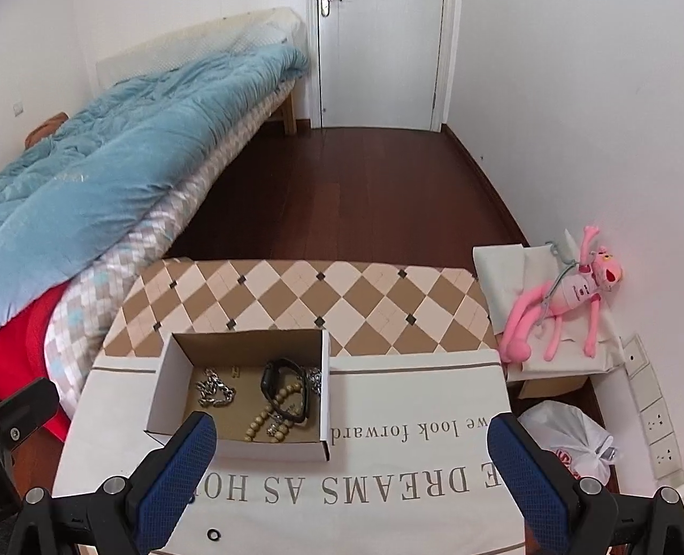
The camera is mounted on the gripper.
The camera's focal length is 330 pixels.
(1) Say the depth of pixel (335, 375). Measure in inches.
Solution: 14.8 in
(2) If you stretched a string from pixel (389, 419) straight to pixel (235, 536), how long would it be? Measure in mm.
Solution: 212 mm
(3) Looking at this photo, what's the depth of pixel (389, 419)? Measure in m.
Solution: 0.335 m
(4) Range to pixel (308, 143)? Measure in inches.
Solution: 81.0 in
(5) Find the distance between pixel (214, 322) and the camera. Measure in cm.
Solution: 43.6 cm
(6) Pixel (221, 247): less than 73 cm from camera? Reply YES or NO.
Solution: NO
